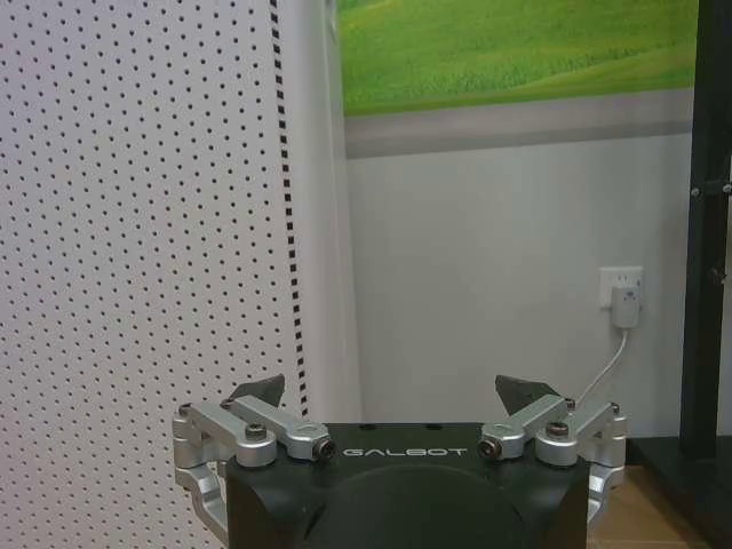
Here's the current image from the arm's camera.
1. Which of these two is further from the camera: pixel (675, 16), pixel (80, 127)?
pixel (675, 16)
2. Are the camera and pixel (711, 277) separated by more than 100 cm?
no
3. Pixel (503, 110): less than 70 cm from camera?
no
